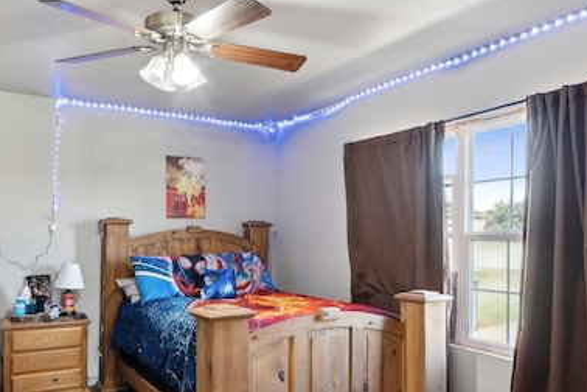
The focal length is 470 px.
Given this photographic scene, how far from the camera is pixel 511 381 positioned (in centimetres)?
271

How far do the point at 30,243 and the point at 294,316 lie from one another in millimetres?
2341

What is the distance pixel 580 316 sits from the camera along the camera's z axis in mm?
2474

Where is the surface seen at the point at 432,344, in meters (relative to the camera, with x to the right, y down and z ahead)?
(0.79, 0.86, 2.78)

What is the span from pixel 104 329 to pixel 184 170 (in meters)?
1.55

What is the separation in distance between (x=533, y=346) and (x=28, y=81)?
3.62 m

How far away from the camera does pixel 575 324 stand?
248cm

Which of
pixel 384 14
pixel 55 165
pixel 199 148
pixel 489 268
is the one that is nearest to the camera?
pixel 384 14

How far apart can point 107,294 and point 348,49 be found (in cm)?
257

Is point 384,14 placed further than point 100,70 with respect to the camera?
No

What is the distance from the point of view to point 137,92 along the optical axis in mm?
3589

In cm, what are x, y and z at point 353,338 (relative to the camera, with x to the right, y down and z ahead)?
(32, 80, 264)

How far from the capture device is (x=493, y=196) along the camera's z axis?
121 inches

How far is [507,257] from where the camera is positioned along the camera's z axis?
2.98m

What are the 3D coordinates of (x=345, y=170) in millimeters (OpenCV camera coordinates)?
(391, -194, 3811)

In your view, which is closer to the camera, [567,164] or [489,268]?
[567,164]

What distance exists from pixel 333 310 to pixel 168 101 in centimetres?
230

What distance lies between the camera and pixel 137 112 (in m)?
4.04

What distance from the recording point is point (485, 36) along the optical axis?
9.40 feet

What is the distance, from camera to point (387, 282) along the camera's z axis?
3.41 m

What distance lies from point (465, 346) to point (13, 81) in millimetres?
3588

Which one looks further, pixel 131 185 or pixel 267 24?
pixel 131 185

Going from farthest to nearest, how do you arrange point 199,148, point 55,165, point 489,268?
point 199,148, point 55,165, point 489,268
